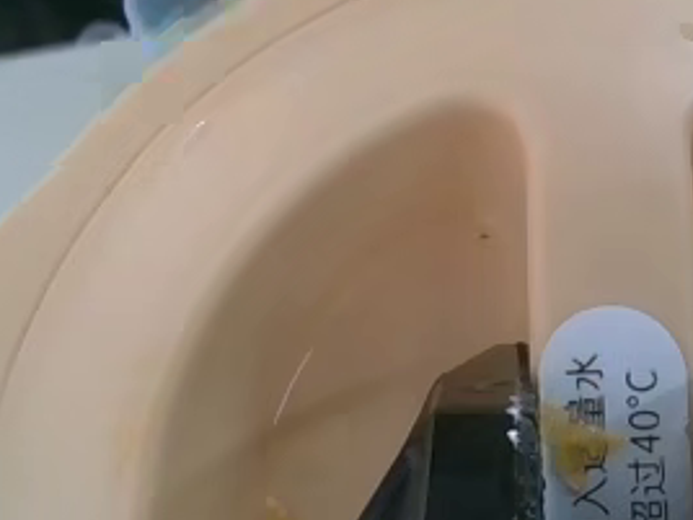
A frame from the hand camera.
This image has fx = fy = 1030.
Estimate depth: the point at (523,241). 10.4 centimeters, roughly.
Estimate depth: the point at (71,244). 10.8 centimeters, roughly.
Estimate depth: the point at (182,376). 9.9 centimeters, roughly.
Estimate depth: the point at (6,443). 10.0 centimeters, roughly.
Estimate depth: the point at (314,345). 11.3 centimeters, roughly.
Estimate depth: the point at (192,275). 10.3 centimeters, roughly.
